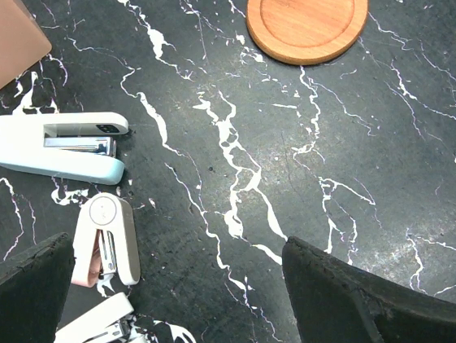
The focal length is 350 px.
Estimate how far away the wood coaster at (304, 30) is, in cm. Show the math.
True size ~ 8.0 cm
Edges: (249, 32), (359, 32)
Apparent size = 359 - 249 = 110 px
Distance = focal length * true size / apparent size = 350 * 8.0 / 110 = 25.5 cm
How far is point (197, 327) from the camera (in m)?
0.25
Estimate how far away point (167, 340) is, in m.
0.25
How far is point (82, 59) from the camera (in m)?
0.30
